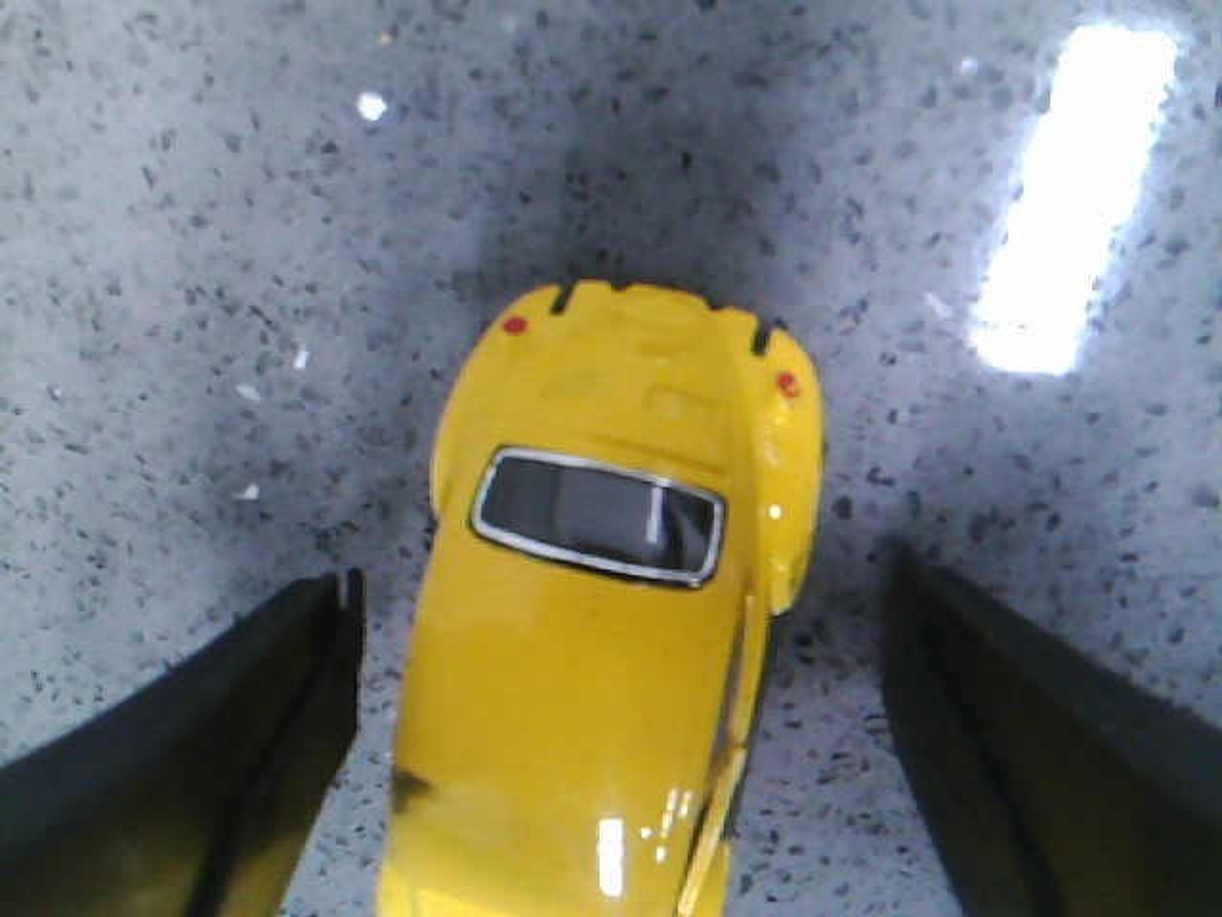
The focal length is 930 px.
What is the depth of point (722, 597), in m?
0.096
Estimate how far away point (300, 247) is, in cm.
13.1
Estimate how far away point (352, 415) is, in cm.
13.6
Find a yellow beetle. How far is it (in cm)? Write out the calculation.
Position in the image: (631, 449)
Endpoints: (421, 588), (766, 634)
Size in the image = sqrt((766 - 421)**2 + (634 - 588)**2) = 348 px
True size ~ 3.8 cm
Depth = focal length * true size / size in the image = 930 * 3.8 / 348 = 10.2 cm
